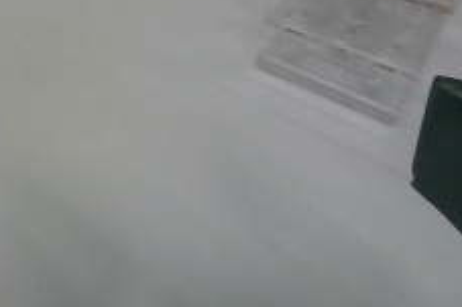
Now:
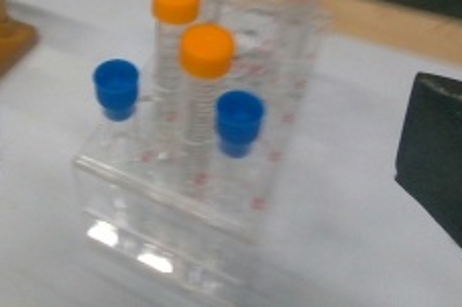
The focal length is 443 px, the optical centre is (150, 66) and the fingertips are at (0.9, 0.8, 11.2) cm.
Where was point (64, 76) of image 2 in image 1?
out of view
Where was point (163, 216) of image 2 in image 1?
[355, 0]
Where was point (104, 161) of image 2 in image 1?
out of view
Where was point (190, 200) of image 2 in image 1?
out of view
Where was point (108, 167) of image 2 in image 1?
out of view
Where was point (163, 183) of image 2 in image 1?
out of view
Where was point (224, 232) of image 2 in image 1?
[417, 3]
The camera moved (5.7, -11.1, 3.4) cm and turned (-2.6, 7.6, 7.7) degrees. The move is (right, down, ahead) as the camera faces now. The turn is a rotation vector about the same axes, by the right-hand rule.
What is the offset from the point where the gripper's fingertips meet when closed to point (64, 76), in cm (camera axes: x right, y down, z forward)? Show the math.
In image 1: out of view, so can't triangulate
Depth ≈ 32.6 cm
Right of the camera = (x − centre x) × depth ÷ focal length = (64 − 150) × 32.6 ÷ 443 = -6.3 cm
Down from the camera = (y − centre y) × depth ÷ focal length = (76 − 66) × 32.6 ÷ 443 = 0.7 cm
From the fingertips = (right, down, depth) − fingertips = (-6.3, 0.7, 32.6) − (0.9, 0.8, 11.2) = (-7.2, -0.1, 21.4) cm
If I closed now, would that point be between the fingertips? no
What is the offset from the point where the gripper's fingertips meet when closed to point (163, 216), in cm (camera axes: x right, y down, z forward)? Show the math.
In image 1: (355, 0)
Lens distortion: small
With the camera's turn undone = (355, 0) rotated by (2.6, -7.6, -7.7) degrees = (278, -39)
Shift in y = -39 − 216 = -255 px
Pixels from centre = -39 − 66 = -105 px
Depth = (focal length × move down − pixels from centre × move ahead) ÷ shift = (443 × (-11.1) − (-105) × 3.4) ÷ (-255) = (-4917.3 − (-357)) ÷ (-255) = -4560.3 ÷ (-255) = 17.9 cm
Right of the camera = (x − centre x) × depth ÷ focal length = (163 − 150) × 17.9 ÷ 443 = 0.5 cm
Down from the camera = (y − centre y) × depth ÷ focal length = (216 − 66) × 17.9 ÷ 443 = 6.1 cm
From the fingertips = (right, down, depth) − fingertips = (0.5, 6.1, 17.9) − (0.9, 0.8, 11.2) = (-0.4, 5.3, 6.7) cm
If I closed now, would that point be between the fingertips? no
